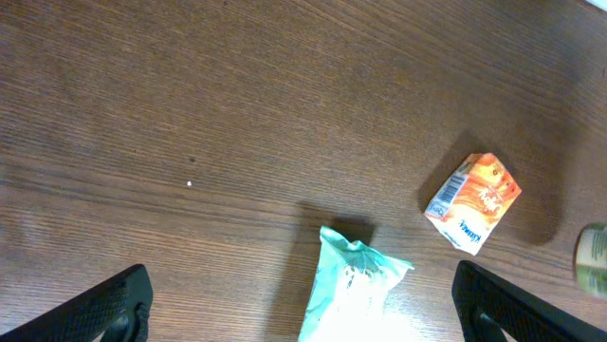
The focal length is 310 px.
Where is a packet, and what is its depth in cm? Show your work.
Location: (472, 199)
Opposite edges: (445, 237), (501, 164)
Size in the image = √((501 - 445)² + (237 - 164)²) = 92 px
Actual size ≈ 8.0 cm
Depth = focal length · actual size / size in the image = 310 · 8.0 / 92 = 27.0 cm
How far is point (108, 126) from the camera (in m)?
0.19
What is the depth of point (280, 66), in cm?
22.0
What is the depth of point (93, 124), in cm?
19.1
